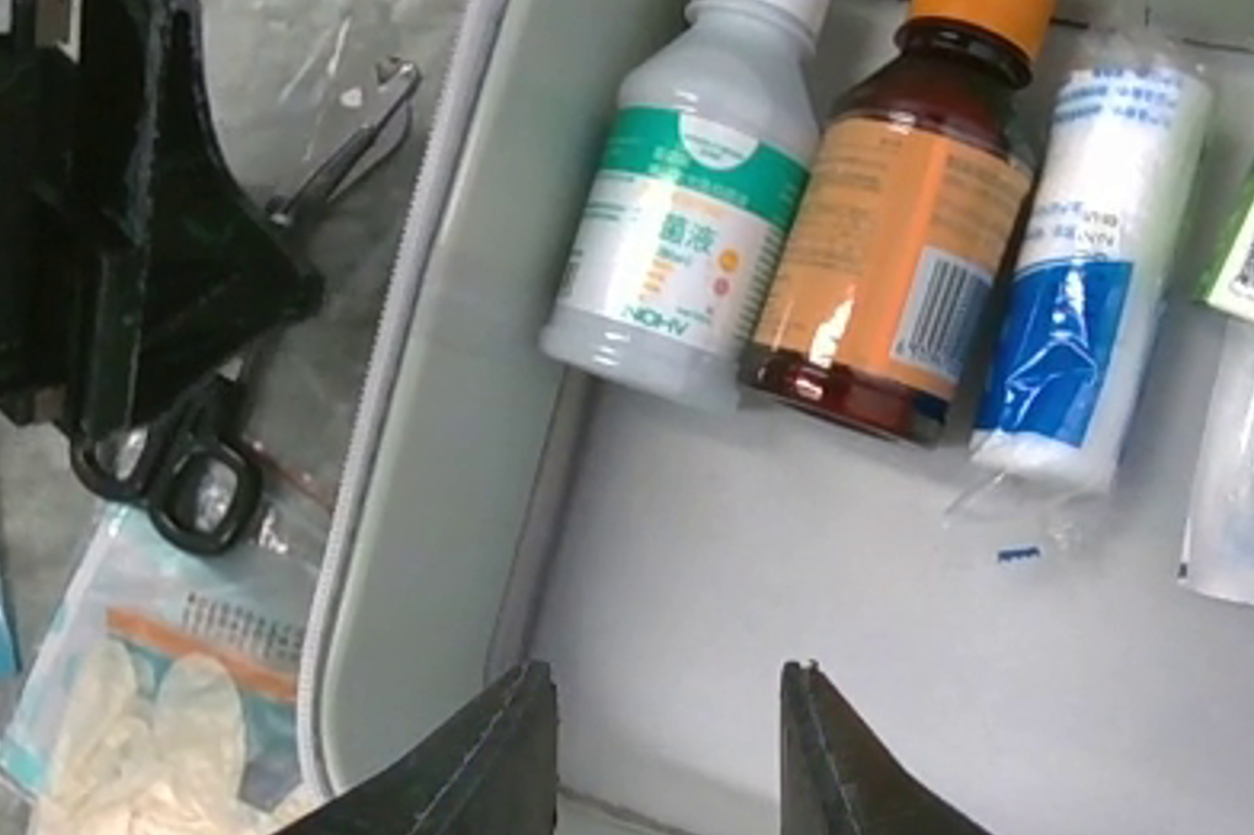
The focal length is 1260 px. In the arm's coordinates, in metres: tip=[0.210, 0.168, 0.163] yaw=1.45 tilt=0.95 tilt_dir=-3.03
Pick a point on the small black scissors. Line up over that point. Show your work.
Small black scissors: at (190, 465)
Where the gripper would land: (891, 644)
Offset right in the picture ≈ -0.193 m
Offset up in the picture ≈ 0.046 m
Picture right, in the arm's axes = (cos(yaw), sin(yaw)) = (cos(1.45), sin(1.45)) = (0.121, 0.993)
Picture up, in the arm's axes = (-sin(yaw), cos(yaw)) = (-0.993, 0.121)
Move = offset right × picture right + offset up × picture up = -0.193 × (0.121, 0.993) + 0.046 × (-0.993, 0.121) = (-0.069, -0.186) m
Goal = tip + move = (0.210, 0.168) + (-0.069, -0.186) = (0.141, -0.018) m
Distance to move = √((-0.069)² + (-0.186)²) = 0.198 m
Already lined up (within 0.02 m)? 0.198 ≥ 0.02, so no
